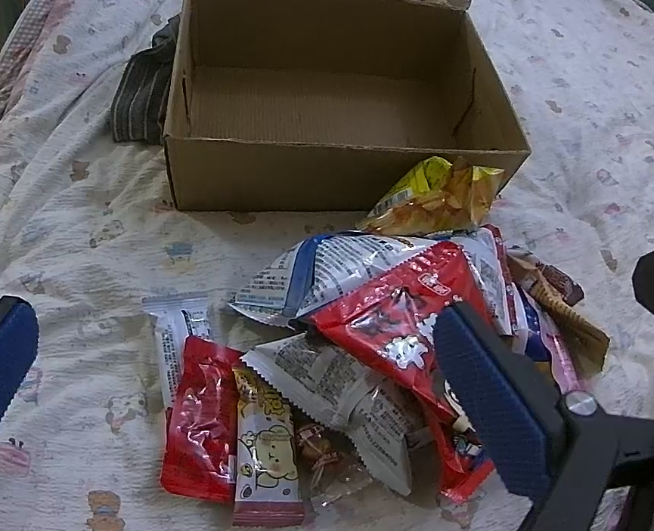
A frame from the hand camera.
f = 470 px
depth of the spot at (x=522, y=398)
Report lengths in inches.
From the viewpoint of this photo, the spot at (x=522, y=398) is 3.2 in away.
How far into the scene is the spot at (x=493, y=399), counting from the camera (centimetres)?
In this image, the depth of the spot at (x=493, y=399) is roughly 9.0 cm.
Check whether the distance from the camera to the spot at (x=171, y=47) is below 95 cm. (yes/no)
Yes
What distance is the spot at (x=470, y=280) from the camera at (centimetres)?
Measured from the camera, the spot at (x=470, y=280) is 26.3 cm away.
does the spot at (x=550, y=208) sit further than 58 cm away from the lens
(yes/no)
No
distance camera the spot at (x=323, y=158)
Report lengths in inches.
Seen from the camera, the spot at (x=323, y=158) lies at a depth of 12.3 in.
